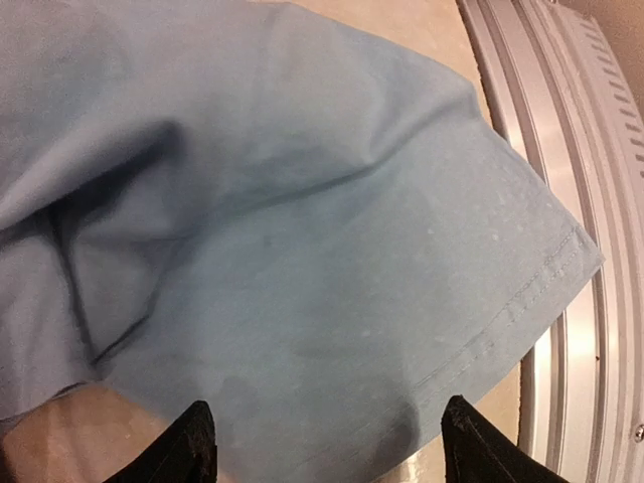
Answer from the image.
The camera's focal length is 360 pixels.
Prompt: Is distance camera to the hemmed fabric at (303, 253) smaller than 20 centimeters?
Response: Yes

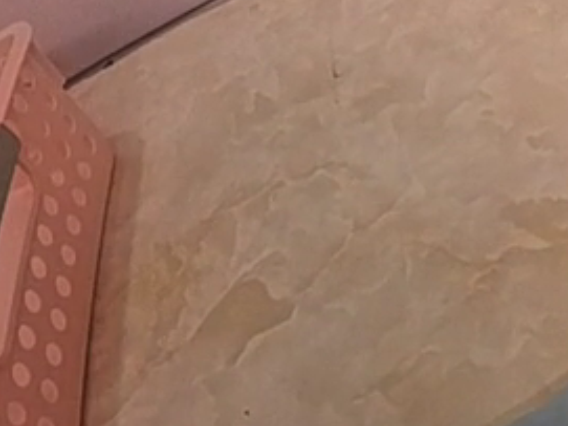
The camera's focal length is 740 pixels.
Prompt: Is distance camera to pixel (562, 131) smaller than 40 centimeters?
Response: Yes

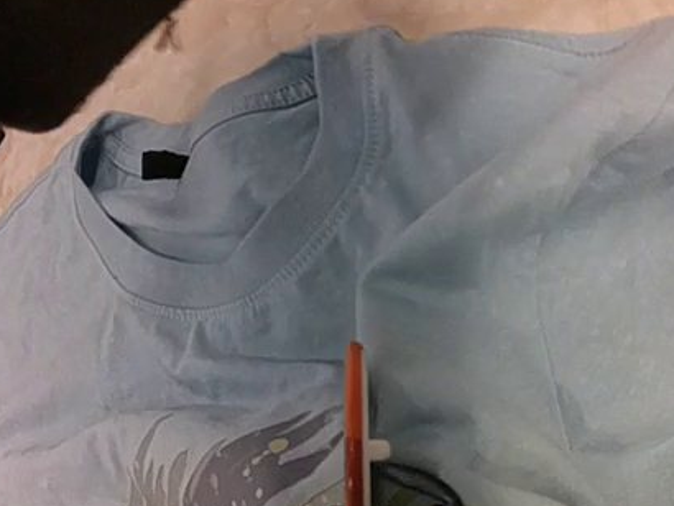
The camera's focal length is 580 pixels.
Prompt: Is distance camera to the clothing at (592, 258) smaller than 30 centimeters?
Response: Yes

